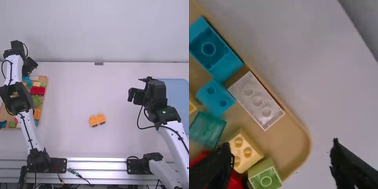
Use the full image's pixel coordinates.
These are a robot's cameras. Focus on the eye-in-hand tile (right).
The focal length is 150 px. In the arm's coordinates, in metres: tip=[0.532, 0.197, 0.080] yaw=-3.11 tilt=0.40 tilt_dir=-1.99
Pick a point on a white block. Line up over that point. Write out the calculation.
White block: pixel (255, 101)
Spot straight below the gripper: (266, 118)
Offset right in the image ≈ -0.012 m
Offset up in the image ≈ 0.020 m
Image right, in the arm's axes = (cos(yaw), sin(yaw)) = (cos(-3.11), sin(-3.11)) = (-1.000, -0.032)
Image up, in the arm's axes = (-sin(yaw), cos(yaw)) = (0.032, -1.000)
Move = offset right · image right + offset up · image up = -0.012 · (-1.000, -0.032) + 0.020 · (0.032, -1.000) = (0.013, -0.020) m
Target = tip + move = (0.532, 0.197) + (0.013, -0.020) = (0.545, 0.177) m
Distance to move = √(0.013² + (-0.020)²) = 0.024 m
Lined up to begin with (within 0.02 m)? 0.024 ≥ 0.02, so no
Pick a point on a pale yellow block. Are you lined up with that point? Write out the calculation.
Pale yellow block: pixel (244, 151)
Spot straight below the gripper: (266, 118)
Offset right in the image ≈ -0.026 m
Offset up in the image ≈ -0.036 m
Image right, in the arm's axes = (cos(yaw), sin(yaw)) = (cos(-3.11), sin(-3.11)) = (-1.000, -0.032)
Image up, in the arm's axes = (-sin(yaw), cos(yaw)) = (0.032, -1.000)
Move = offset right · image right + offset up · image up = -0.026 · (-1.000, -0.032) + (-0.036) · (0.032, -1.000) = (0.025, 0.037) m
Target = tip + move = (0.532, 0.197) + (0.025, 0.037) = (0.557, 0.234) m
Distance to move = √(0.025² + 0.037²) = 0.045 m
Lined up (within 0.02 m)? 0.045 ≥ 0.02, so no
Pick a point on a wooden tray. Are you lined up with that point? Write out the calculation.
Wooden tray: pixel (301, 158)
Spot straight below the gripper: (266, 118)
Offset right in the image ≈ 0.048 m
Offset up in the image ≈ -0.061 m
Image right, in the arm's axes = (cos(yaw), sin(yaw)) = (cos(-3.11), sin(-3.11)) = (-1.000, -0.032)
Image up, in the arm's axes = (-sin(yaw), cos(yaw)) = (0.032, -1.000)
Move = offset right · image right + offset up · image up = 0.048 · (-1.000, -0.032) + (-0.061) · (0.032, -1.000) = (-0.050, 0.059) m
Target = tip + move = (0.532, 0.197) + (-0.050, 0.059) = (0.482, 0.256) m
Distance to move = √((-0.050)² + 0.059²) = 0.077 m
Lined up (within 0.02 m)? 0.077 ≥ 0.02, so no
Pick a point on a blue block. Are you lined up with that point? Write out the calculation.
Blue block: pixel (211, 51)
Spot straight below the gripper: (266, 118)
Offset right in the image ≈ -0.055 m
Offset up in the image ≈ 0.074 m
Image right, in the arm's axes = (cos(yaw), sin(yaw)) = (cos(-3.11), sin(-3.11)) = (-1.000, -0.032)
Image up, in the arm's axes = (-sin(yaw), cos(yaw)) = (0.032, -1.000)
Move = offset right · image right + offset up · image up = -0.055 · (-1.000, -0.032) + 0.074 · (0.032, -1.000) = (0.057, -0.072) m
Target = tip + move = (0.532, 0.197) + (0.057, -0.072) = (0.589, 0.125) m
Distance to move = √(0.057² + (-0.072)²) = 0.092 m
Lined up (within 0.02 m)? 0.092 ≥ 0.02, so no
